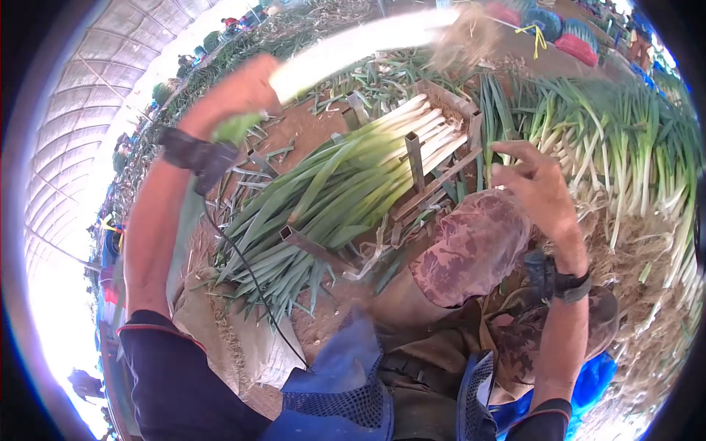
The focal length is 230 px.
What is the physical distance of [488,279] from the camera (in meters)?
0.348

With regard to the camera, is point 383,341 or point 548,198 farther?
point 383,341

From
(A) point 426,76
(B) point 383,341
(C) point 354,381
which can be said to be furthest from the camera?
(A) point 426,76

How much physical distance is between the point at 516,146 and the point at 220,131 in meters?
0.383

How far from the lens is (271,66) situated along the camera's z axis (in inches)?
8.20

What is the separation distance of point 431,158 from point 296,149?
823mm

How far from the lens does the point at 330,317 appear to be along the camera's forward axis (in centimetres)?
84.0

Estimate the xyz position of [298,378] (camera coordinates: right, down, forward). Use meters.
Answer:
(-0.121, 0.267, 0.311)

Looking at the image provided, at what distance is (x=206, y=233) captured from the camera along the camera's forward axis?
1253mm

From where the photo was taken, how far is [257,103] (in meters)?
0.205

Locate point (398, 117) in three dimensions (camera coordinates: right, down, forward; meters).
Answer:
(0.106, -0.384, 0.741)

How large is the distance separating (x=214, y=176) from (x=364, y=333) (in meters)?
0.364

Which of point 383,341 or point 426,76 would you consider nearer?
point 383,341

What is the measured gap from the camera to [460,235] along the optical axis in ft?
1.177

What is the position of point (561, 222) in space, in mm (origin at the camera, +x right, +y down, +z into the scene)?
(202, -2, 172)

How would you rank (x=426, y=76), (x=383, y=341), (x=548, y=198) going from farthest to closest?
(x=426, y=76), (x=383, y=341), (x=548, y=198)

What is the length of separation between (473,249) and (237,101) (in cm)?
38.7

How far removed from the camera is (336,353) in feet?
1.311

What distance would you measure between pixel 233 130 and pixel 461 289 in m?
0.445

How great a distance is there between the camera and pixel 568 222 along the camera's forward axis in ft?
0.555

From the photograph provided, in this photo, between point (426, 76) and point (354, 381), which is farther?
point (426, 76)

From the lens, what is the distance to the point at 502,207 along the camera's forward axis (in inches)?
12.56

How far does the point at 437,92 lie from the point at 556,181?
684 mm
